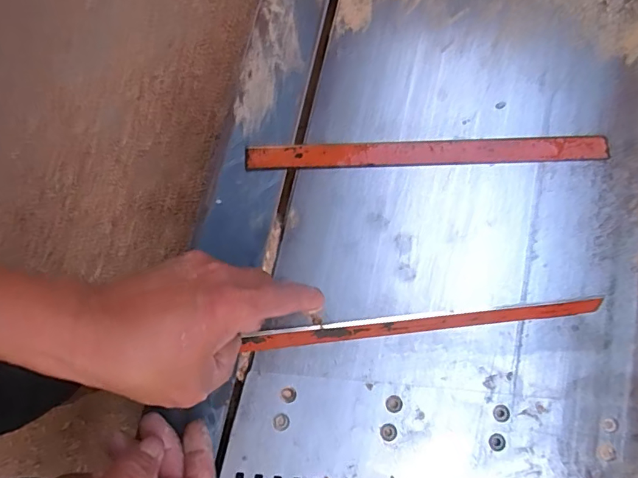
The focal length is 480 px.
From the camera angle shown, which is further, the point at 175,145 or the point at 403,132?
the point at 175,145

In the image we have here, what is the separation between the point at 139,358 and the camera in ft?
0.860

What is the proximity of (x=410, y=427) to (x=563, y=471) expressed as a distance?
0.373 feet

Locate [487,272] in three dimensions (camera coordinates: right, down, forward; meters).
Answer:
(0.135, 0.027, 0.380)

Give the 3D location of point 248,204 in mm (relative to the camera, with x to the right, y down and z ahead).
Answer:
(-59, -29, 396)

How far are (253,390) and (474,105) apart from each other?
0.301 m

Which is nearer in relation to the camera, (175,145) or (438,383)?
(438,383)

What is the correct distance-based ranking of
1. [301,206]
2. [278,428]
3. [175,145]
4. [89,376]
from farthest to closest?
[175,145]
[301,206]
[278,428]
[89,376]

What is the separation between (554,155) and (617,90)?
84mm

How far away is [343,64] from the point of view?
0.428 m

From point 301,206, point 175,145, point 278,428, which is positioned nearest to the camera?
point 278,428

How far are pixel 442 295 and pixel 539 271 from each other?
81 mm

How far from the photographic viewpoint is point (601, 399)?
1.172 feet

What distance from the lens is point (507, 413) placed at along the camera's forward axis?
357 millimetres

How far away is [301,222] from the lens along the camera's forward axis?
389mm

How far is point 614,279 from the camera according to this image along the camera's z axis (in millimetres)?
377

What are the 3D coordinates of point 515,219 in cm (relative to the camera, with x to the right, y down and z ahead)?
(16.1, -1.6, 39.0)

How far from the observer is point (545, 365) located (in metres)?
0.363

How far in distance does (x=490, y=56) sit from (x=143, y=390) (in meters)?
0.386

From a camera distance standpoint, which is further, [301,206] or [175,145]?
[175,145]

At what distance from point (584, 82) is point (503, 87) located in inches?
2.77

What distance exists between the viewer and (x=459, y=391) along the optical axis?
0.360 meters

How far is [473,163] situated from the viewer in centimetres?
40.1
